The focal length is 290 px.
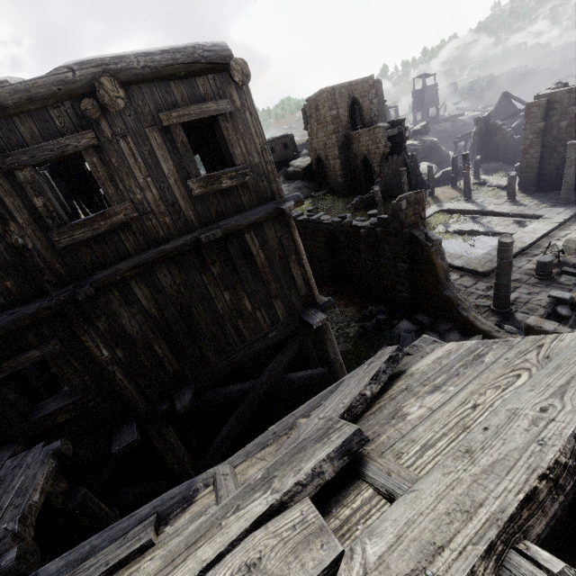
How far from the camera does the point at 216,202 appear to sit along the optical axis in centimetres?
573

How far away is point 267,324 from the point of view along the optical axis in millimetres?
6984

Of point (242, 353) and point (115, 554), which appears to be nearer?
point (115, 554)

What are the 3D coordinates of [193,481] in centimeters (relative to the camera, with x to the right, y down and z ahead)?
(-90, 186, 277)

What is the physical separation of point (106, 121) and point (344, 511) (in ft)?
19.3

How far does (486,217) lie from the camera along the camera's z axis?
2191 centimetres

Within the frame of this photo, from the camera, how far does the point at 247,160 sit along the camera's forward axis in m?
5.82

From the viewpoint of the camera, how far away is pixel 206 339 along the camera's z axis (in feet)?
20.5

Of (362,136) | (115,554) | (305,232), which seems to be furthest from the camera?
(362,136)

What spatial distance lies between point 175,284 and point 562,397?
18.3 ft

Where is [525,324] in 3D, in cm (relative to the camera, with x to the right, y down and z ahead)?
(681, 105, 827)

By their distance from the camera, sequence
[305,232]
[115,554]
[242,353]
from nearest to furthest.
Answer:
[115,554] < [242,353] < [305,232]

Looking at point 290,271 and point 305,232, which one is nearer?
point 290,271

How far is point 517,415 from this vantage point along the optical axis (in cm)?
150

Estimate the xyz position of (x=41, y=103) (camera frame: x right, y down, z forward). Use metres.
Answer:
(-3.59, -2.69, 4.20)

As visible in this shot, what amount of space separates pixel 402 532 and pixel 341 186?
34.3 m

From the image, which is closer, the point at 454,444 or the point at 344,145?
the point at 454,444

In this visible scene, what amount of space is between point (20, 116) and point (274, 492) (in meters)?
5.83

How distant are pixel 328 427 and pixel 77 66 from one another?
5.93m

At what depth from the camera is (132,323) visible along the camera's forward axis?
541cm

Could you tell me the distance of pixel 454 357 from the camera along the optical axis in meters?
2.83

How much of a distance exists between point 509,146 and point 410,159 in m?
12.5

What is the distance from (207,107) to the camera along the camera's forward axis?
5148 millimetres
